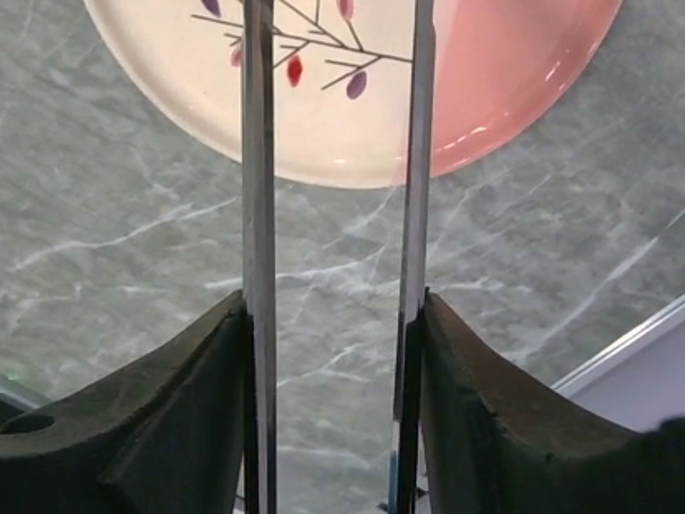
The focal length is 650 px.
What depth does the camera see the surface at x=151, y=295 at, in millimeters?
352 mm
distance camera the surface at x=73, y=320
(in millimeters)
366 mm
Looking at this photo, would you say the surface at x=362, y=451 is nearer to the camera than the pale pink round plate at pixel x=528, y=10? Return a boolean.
False
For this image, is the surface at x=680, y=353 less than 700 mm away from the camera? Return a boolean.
True
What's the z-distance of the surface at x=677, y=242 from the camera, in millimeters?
315 mm
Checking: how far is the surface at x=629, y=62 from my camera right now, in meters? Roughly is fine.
0.26 m
